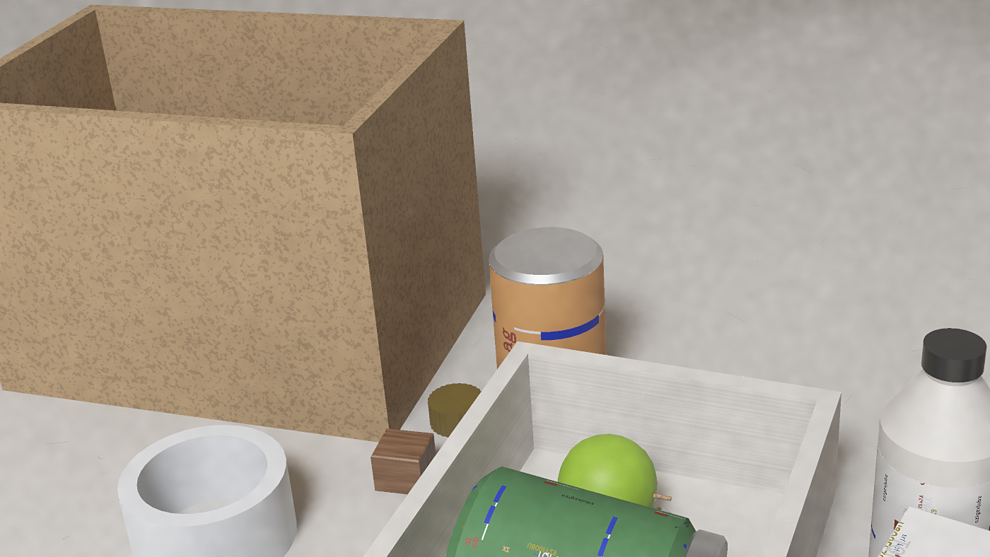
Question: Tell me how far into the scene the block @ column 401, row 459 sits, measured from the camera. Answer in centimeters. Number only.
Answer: 86.5

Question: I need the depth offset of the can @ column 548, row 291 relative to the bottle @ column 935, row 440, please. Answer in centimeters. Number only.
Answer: 18.8

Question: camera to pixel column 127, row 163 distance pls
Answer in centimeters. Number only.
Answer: 88.2

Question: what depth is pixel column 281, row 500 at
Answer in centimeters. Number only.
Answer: 82.3

